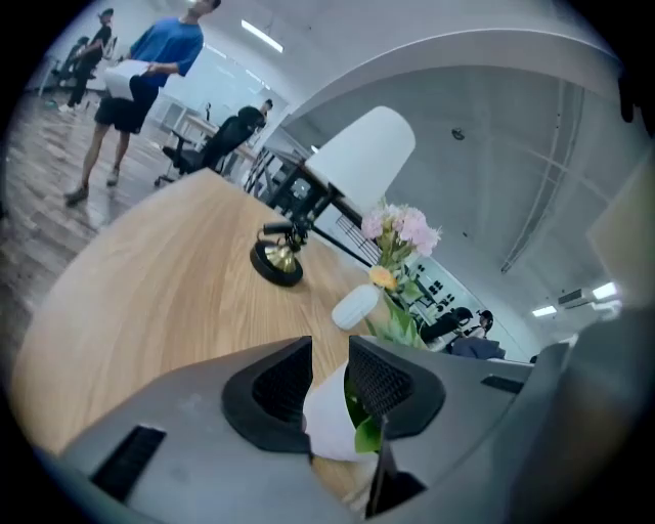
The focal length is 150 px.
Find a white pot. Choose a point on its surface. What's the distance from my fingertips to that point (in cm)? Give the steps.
Where the fingertips would meet: at (339, 332), depth ≈ 11.0 cm
White pot: at (362, 299), depth ≈ 31.8 cm
Ahead = object depth - fingertip depth = 31.8 - 11.0 = 20.8 cm
Right of the fingertips ≈ 6.3 cm
Down from the fingertips ≈ 2.8 cm
Straight-line distance = sqrt(ahead^2 + right^2 + down^2) = sqrt(20.8^2 + 6.3^2 + 2.8^2) = 21.9 cm
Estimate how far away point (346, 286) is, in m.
0.575
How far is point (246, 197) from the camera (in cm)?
51.9
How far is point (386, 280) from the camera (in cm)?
29.1
